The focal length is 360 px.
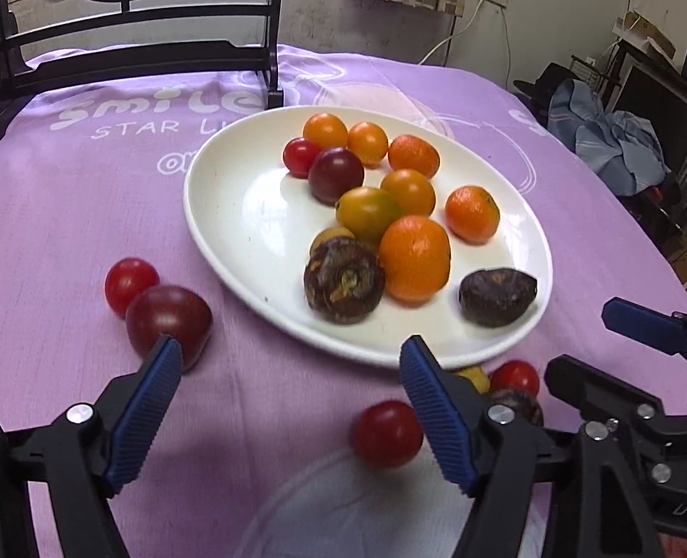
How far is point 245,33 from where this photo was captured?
82.2cm

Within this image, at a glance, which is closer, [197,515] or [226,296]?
[197,515]

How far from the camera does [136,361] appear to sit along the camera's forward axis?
0.154 meters

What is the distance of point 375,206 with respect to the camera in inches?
8.19

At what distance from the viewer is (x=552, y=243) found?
288mm

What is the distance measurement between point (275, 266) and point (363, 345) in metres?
0.069

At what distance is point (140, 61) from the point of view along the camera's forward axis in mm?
312

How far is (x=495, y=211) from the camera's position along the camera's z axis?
24.7 cm

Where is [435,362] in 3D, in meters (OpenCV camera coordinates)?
(0.028, 0.025, 0.104)

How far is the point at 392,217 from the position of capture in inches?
8.35

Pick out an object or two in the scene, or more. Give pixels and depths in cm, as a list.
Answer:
- white plate [248,215]: 22.7 cm
- dark wrinkled fruit [498,297]: 18.8 cm
- dark red tomato [168,324]: 14.1 cm
- small red tomato [300,156]: 25.1 cm
- black stand [138,66]: 31.3 cm

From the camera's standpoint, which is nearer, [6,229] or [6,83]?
[6,229]

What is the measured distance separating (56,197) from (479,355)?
297mm

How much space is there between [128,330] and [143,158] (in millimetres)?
178

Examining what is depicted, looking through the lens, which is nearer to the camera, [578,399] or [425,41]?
[578,399]

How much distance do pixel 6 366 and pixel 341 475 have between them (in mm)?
181

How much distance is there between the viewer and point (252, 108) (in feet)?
1.120

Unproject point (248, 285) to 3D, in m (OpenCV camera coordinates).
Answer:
(-0.048, 0.004, 0.179)
